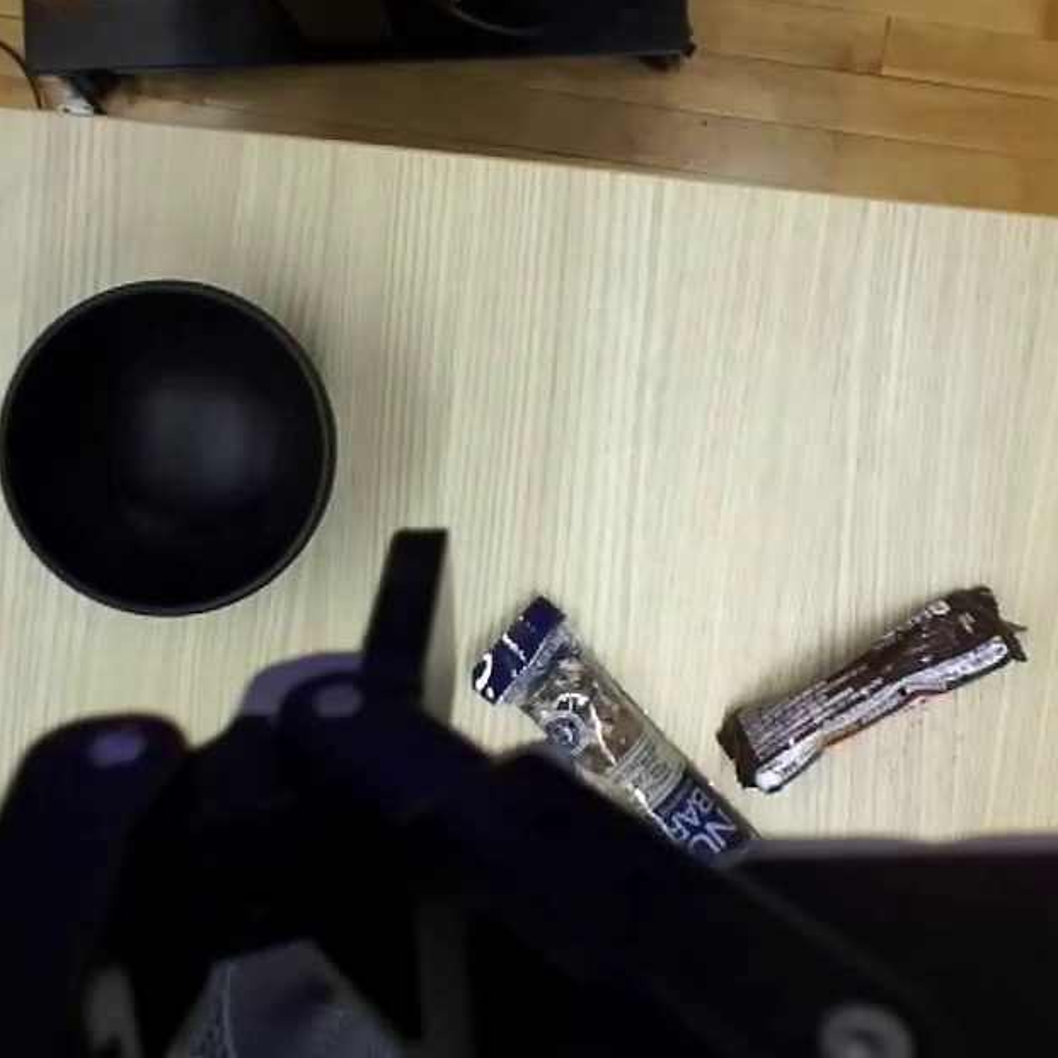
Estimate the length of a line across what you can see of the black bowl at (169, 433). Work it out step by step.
Real span ≈ 12.2 cm
Opposite edges: (166, 281), (166, 614)
Apparent span = 614 - 281 = 333 px
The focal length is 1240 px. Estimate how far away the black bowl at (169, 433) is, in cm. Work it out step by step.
Distance from the camera = focal length × real span / apparent span = 1240 × 12.2 / 333 = 45.4 cm
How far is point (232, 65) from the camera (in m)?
1.143
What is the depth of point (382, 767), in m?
0.102
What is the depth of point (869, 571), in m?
0.521
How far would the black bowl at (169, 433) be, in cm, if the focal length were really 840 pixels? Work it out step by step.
Distance from the camera = focal length × real span / apparent span = 840 × 12.2 / 333 = 30.8 cm
